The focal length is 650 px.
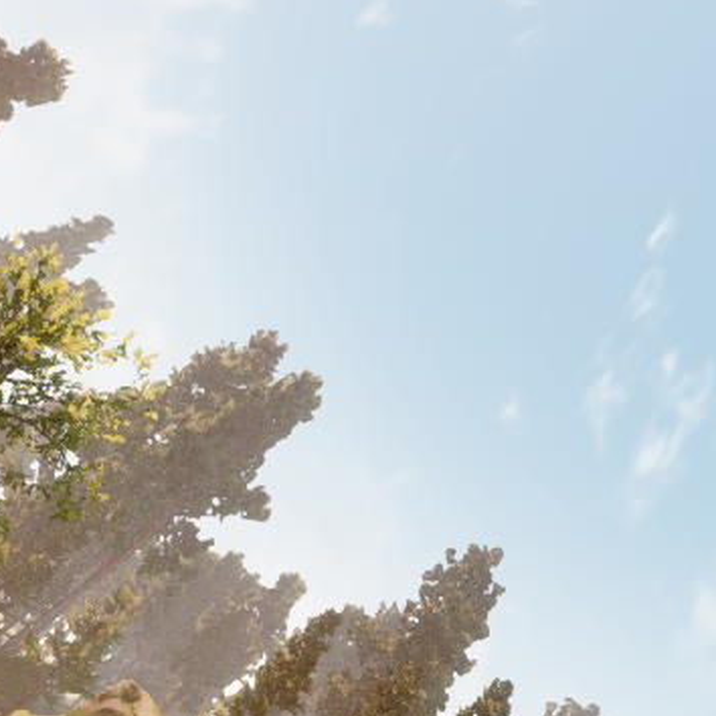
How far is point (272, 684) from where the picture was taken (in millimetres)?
54626

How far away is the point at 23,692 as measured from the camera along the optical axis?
7090 cm

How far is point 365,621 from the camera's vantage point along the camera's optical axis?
77691mm

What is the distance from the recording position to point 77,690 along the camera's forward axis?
66818 millimetres

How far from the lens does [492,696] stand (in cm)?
4967

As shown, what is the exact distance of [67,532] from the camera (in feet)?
247

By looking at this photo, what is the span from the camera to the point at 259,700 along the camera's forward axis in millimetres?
53696

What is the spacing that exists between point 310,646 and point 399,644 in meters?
20.3

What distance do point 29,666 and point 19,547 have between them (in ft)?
44.0

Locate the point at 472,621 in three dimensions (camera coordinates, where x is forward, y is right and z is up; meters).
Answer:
(77.42, 13.23, -30.78)

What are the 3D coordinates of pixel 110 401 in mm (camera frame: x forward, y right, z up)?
(28027, -10857, -1828)

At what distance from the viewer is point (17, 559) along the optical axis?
2855 inches

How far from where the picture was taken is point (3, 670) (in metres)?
70.1

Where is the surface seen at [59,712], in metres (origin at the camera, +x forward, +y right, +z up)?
(78.07, -35.87, -42.27)
